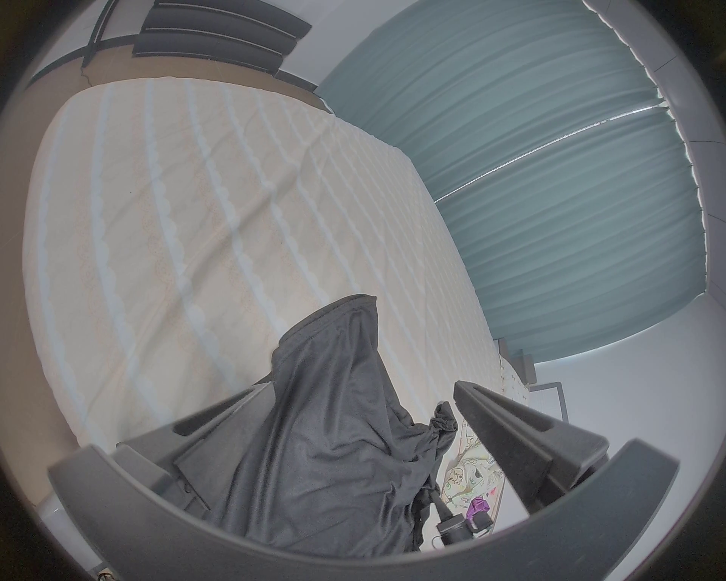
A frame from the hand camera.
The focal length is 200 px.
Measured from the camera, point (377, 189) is 540 mm away.
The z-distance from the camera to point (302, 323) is 236 mm.
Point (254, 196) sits 238 mm from the camera.
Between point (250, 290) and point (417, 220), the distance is 659 mm.
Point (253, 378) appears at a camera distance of 178 mm.
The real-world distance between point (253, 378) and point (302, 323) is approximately 85 mm.
